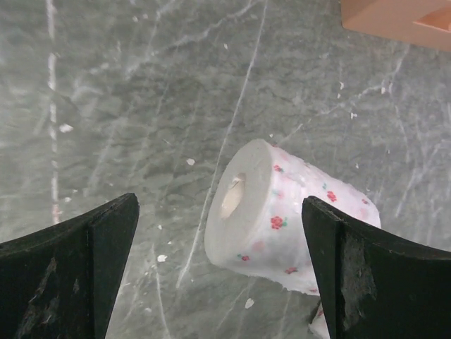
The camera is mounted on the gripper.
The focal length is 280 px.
1. How far are the gripper fingertips from the white roll seen at 254,229, in centimetres?
approx. 5.2cm
